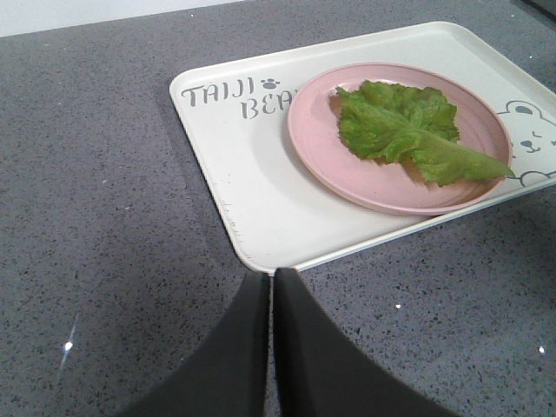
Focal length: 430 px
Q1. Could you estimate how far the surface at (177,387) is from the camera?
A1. approximately 2.5 inches

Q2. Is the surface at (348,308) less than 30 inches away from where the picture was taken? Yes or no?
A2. yes

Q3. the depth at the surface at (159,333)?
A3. approximately 11.2 inches

